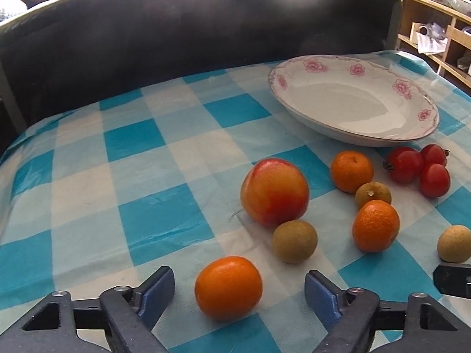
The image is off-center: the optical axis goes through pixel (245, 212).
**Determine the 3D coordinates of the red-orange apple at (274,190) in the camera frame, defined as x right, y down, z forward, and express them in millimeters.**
[17, -12, 159]

